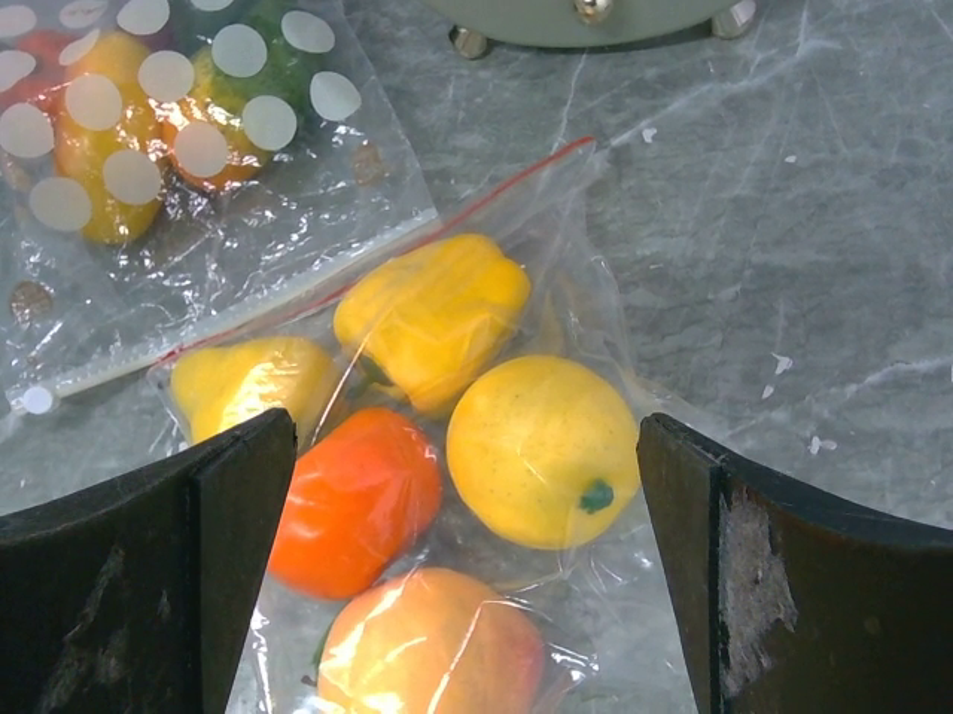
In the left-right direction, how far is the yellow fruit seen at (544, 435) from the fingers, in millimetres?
24 millimetres right
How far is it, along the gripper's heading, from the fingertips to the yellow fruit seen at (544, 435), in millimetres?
32 millimetres
